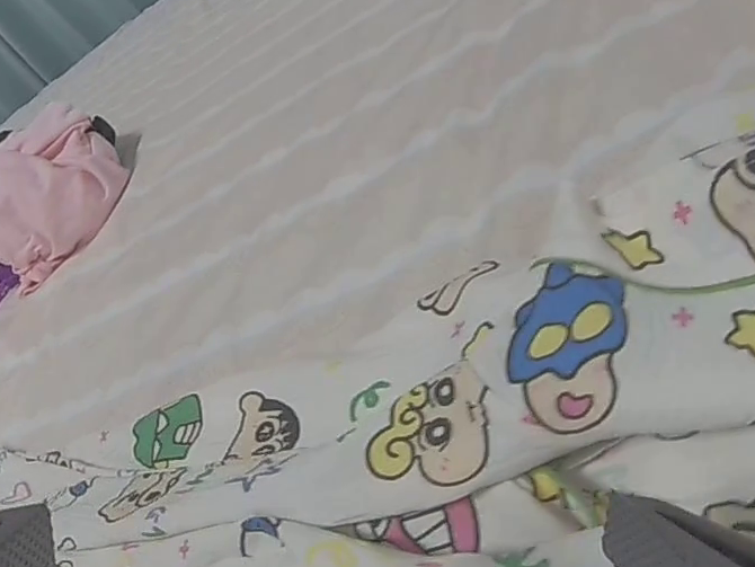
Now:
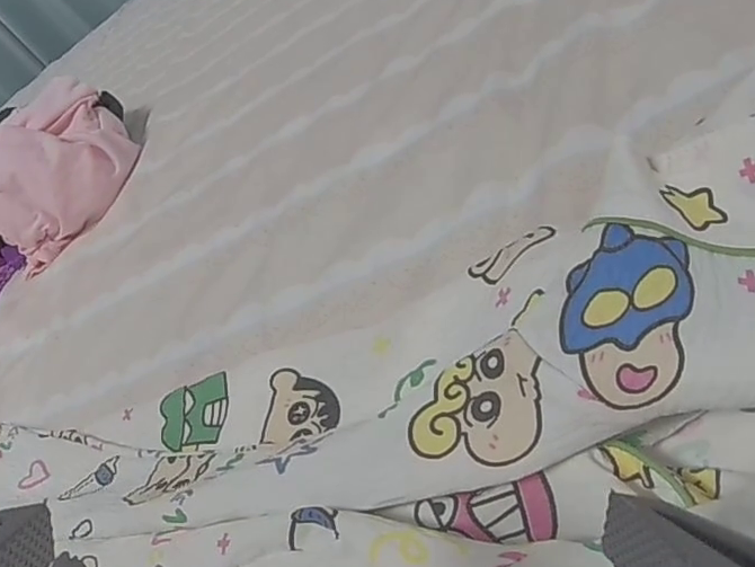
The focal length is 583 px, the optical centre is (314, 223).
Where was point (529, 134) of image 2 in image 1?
[484, 171]
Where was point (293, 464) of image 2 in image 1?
[258, 483]
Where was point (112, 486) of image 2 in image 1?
[88, 500]
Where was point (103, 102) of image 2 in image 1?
[95, 127]
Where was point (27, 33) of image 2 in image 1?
[26, 48]
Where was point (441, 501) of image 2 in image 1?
[383, 517]
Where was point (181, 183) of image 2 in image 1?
[167, 208]
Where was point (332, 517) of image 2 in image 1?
[277, 527]
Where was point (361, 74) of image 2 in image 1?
[336, 107]
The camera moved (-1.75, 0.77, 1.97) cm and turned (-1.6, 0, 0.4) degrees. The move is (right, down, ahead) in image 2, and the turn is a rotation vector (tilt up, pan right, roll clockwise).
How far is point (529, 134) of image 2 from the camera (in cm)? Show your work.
In image 1: (484, 171)
Lens distortion: too large to triangulate
Estimated depth ≈ 27.6 cm
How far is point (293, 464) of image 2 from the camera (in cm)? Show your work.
In image 1: (258, 483)
Lens distortion: too large to triangulate
Estimated depth ≈ 19.3 cm
